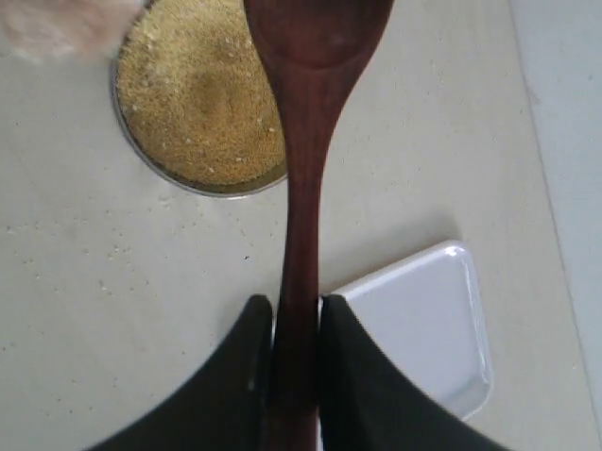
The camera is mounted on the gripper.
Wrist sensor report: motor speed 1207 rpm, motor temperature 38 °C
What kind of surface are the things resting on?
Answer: A pale, flat surface with scattered specks
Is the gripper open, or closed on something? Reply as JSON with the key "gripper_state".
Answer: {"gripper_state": "closed on something"}
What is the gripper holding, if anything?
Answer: The gripper is holding a dark brown spoon by its handle.
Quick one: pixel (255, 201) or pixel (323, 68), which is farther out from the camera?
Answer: pixel (255, 201)
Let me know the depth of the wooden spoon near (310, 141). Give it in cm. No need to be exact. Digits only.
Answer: 11
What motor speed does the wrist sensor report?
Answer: The reported motor speed is 1207 rpm.
